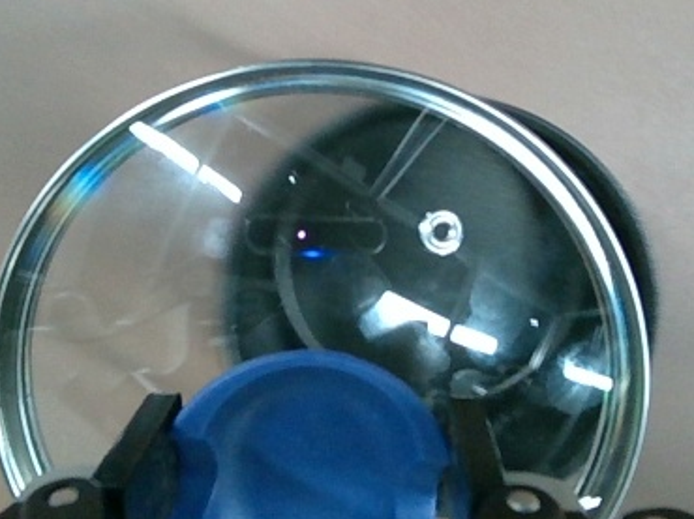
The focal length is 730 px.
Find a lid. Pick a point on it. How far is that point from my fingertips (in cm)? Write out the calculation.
Where the fingertips would meet: pixel (312, 460), depth: about 16.4 cm
Lid: pixel (359, 210), depth: about 24.1 cm
Ahead = object depth - fingertip depth = 24.1 - 16.4 = 7.7 cm
Right of the fingertips: about 1.1 cm
Down from the fingertips: about -5.4 cm
Straight-line distance = sqrt(ahead^2 + right^2 + down^2) = sqrt(7.7^2 + 1.1^2 + (-5.4)^2) = 9.5 cm
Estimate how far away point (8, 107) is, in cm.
36.7
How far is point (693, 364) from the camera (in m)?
0.36
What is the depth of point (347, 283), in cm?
24.4
